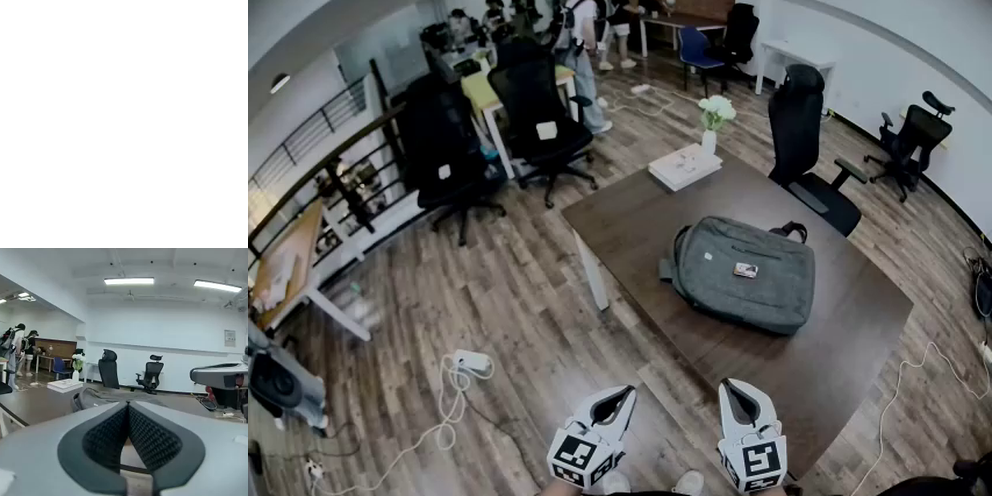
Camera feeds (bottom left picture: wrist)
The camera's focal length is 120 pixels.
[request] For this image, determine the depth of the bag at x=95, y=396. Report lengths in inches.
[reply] It's roughly 26.9 inches from the lens.
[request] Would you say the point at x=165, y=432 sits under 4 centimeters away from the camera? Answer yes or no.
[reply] No
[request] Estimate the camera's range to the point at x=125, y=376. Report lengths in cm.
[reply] 396.3 centimeters from the camera.
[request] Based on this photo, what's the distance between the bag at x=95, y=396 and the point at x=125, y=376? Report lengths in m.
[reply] About 3.288 meters, straight-line.
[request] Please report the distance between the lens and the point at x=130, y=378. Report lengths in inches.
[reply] 155.2 inches.
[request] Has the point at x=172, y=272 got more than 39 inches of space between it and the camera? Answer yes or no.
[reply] Yes
